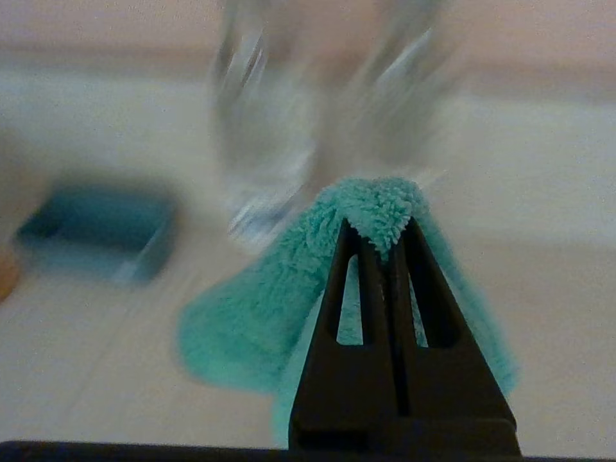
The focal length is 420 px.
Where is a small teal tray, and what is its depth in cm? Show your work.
Location: (99, 231)
Opposite edges: (26, 222), (173, 243)
Size in the image = √((173 - 26)² + (243 - 222)²) = 148 px
True size ≈ 12.1 cm
Distance from the camera = focal length · true size / size in the image = 420 · 12.1 / 148 = 34.3 cm
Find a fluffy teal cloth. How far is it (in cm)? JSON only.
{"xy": [258, 347], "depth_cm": 15.1}
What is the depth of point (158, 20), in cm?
27.8
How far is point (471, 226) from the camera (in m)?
0.375
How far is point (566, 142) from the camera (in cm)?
31.7
